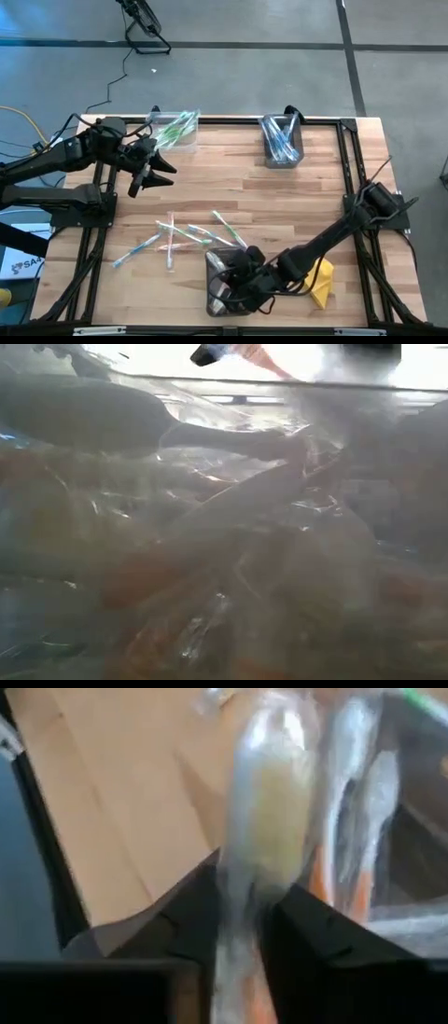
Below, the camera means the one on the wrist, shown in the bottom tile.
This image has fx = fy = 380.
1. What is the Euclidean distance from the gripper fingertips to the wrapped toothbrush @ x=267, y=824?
Approx. 2.9 cm
